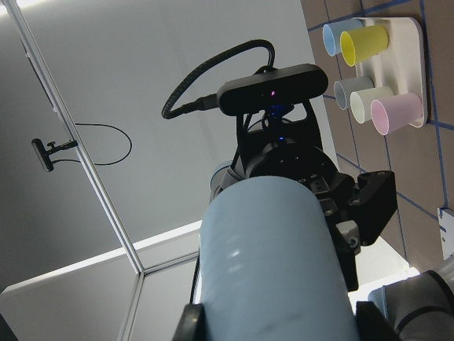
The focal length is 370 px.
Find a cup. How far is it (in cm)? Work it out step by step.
Position in the image: (360, 43)
Edge pixels: (342, 50), (388, 40)
Apparent span = √((388 − 342)² + (50 − 40)²) = 47 px
Real span ≈ 10.2 cm
Distance = focal length × real span ÷ apparent span = 370 × 10.2 ÷ 47 = 80.3 cm
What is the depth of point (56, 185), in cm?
228.0
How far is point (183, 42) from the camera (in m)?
1.945
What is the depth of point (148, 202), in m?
2.360
